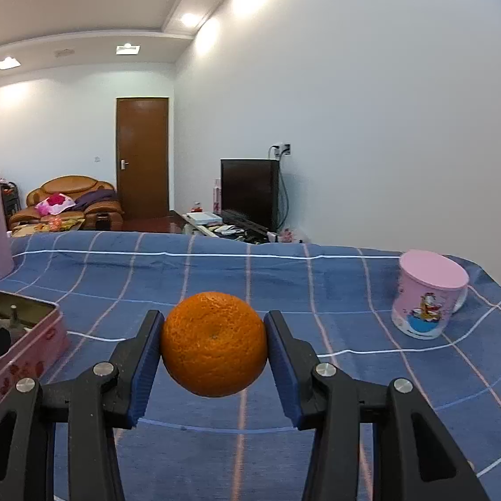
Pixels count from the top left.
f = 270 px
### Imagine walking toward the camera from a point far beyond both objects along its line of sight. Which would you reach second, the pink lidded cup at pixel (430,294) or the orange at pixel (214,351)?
the orange

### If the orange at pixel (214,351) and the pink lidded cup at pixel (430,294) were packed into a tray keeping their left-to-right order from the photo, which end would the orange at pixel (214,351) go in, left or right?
left

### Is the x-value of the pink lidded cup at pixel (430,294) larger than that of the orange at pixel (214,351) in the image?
yes

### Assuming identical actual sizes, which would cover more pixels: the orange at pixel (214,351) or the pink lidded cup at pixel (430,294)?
the orange

